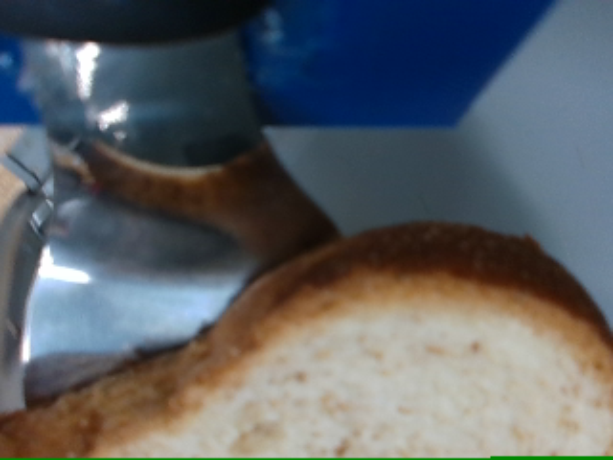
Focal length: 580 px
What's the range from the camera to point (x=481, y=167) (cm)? approx. 15.8 centimeters
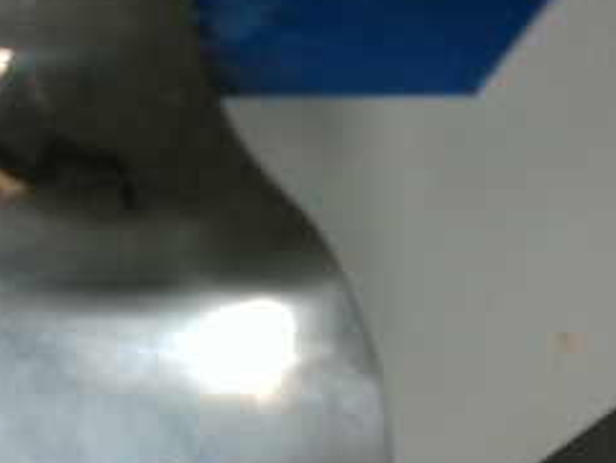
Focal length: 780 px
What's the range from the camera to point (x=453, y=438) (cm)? approx. 22.5 centimeters
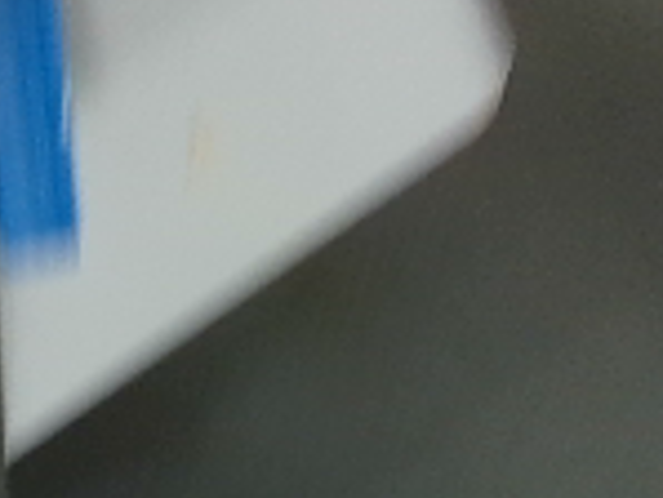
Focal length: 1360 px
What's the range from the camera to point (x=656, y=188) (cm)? approx. 47.2 centimeters
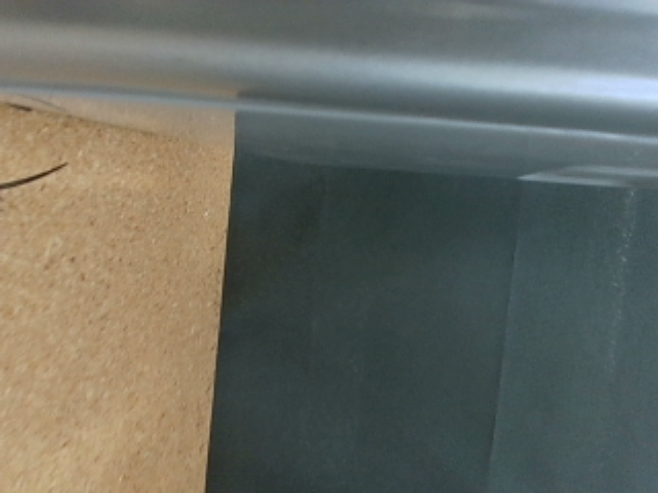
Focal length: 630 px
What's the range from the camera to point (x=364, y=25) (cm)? approx. 6.5 centimeters
